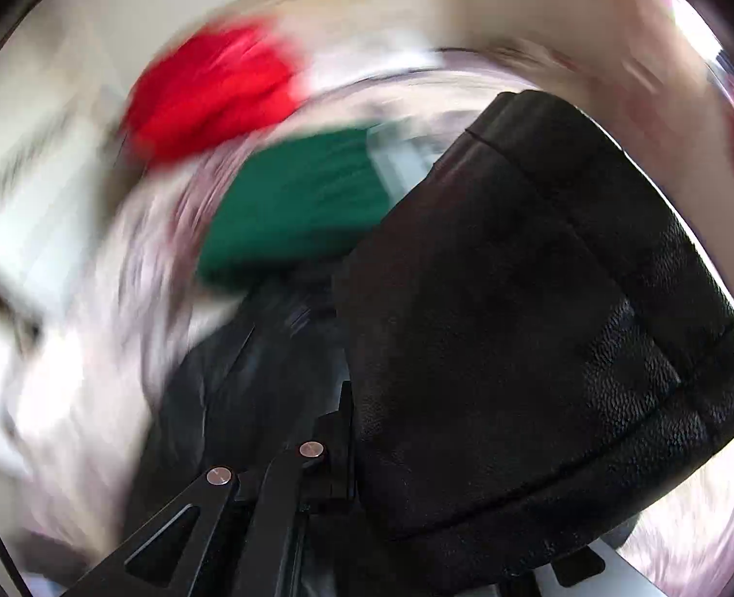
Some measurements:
[INFO] pixel [507, 77] depth: 34.7 cm
[INFO] depth to pixel [126, 212]: 32.8 cm
[INFO] Euclidean pixel [476, 85]–pixel [126, 212]: 54.1 cm
